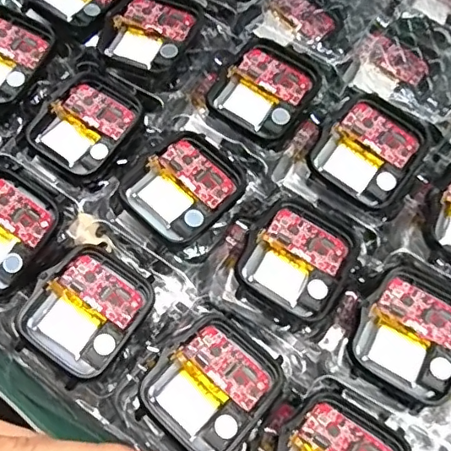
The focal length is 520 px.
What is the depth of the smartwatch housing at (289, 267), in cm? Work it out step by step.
Opposite edges: (249, 232), (346, 285)
Physical span ≈ 4.2 cm
Apparent span = √((346 − 249)² + (285 − 232)²) = 111 px
Depth = focal length × physical span / apparent span = 520 × 4.2 / 111 = 19.7 cm
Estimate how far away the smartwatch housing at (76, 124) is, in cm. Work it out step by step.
Opposite edges: (116, 81), (55, 165)
Physical span ≈ 4.3 cm
Apparent span = √((116 − 55)² + (165 − 81)²) = 104 px
Depth = focal length × physical span / apparent span = 520 × 4.3 / 104 = 21.5 cm
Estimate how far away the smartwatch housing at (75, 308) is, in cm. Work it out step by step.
Opposite edges: (146, 280), (66, 387)
Physical span ≈ 4.8 cm
Apparent span = √((146 − 66)² + (387 − 280)²) = 134 px
Depth = focal length × physical span / apparent span = 520 × 4.8 / 134 = 18.6 cm
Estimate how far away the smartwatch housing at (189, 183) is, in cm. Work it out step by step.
Opposite edges: (214, 147), (145, 224)
Physical span ≈ 4.0 cm
Apparent span = √((214 − 145)² + (224 − 147)²) = 103 px
Depth = focal length × physical span / apparent span = 520 × 4.0 / 103 = 20.2 cm
